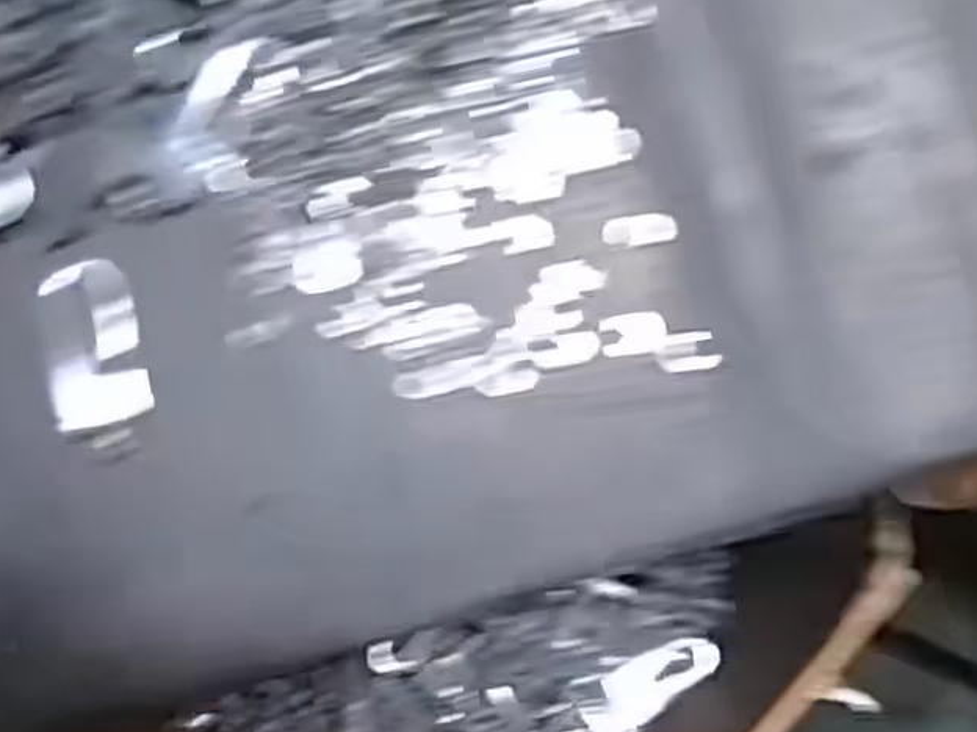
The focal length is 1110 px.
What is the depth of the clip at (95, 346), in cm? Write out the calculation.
Endpoints: (74, 261), (109, 428)
True size ≈ 3.7 cm
Size in pixels = √((109 - 74)² + (428 - 261)²) = 171 px
Distance from the camera = focal length × true size / size in pixels = 1110 × 3.7 / 171 = 24.0 cm
